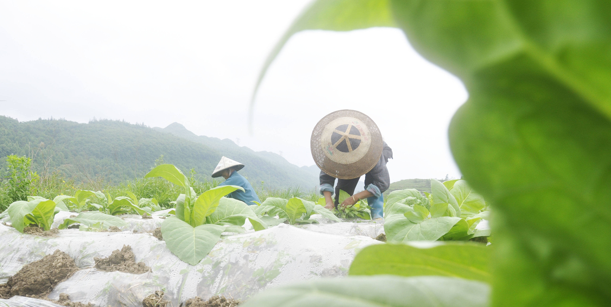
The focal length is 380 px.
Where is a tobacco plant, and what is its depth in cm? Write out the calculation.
Pixel: (200, 216)
Endpoints: (144, 176), (266, 227)
Size in the image = √((266 − 144)² + (227 − 176)²) = 132 px
Actual size ≈ 52.7 cm
Depth = focal length × actual size ÷ size in the image = 380 × 52.7 ÷ 132 = 151.7 cm
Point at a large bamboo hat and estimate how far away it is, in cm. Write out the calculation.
Pixel: (346, 144)
Endpoints: (310, 145), (382, 143)
Size in the image = √((382 − 310)² + (145 − 143)²) = 72 px
Actual size ≈ 52.5 cm
Depth = focal length × actual size ÷ size in the image = 380 × 52.5 ÷ 72 = 277.1 cm
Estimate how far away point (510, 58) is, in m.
0.44
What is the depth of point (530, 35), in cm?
44.3
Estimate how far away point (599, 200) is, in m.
0.45
